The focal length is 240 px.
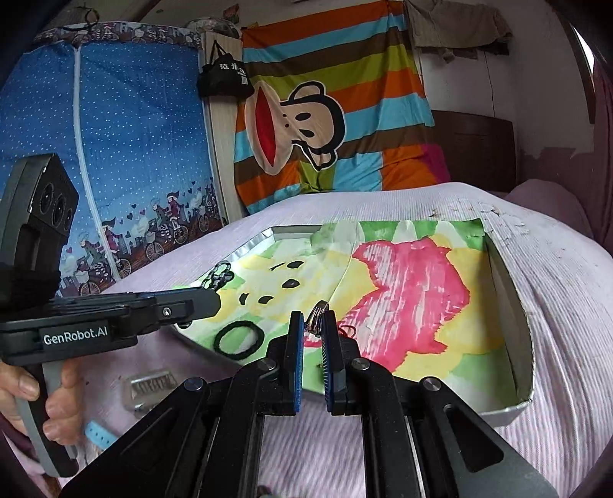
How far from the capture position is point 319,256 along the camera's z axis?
13.33 inches

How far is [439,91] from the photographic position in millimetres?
1102

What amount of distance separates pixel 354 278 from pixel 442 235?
0.130m

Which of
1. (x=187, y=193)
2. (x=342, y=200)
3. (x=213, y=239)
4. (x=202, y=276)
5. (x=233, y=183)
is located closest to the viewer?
(x=202, y=276)

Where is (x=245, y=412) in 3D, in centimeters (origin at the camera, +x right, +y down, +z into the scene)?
(-1.8, 4.4, 5.5)

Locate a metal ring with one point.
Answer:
[317, 318]

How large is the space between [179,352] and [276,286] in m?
0.147

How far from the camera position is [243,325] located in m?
0.240

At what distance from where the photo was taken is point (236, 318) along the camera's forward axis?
0.832 feet

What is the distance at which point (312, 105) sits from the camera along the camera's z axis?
1333mm

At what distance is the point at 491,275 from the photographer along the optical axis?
8.02 inches

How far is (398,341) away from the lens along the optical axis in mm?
182

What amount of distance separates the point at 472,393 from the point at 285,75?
1839 mm

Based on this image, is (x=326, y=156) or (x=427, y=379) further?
(x=326, y=156)

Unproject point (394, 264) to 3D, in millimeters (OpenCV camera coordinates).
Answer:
(107, 8, 277)

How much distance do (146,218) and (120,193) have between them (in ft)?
0.555

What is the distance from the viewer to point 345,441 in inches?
4.73

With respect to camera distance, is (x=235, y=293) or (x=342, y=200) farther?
(x=342, y=200)
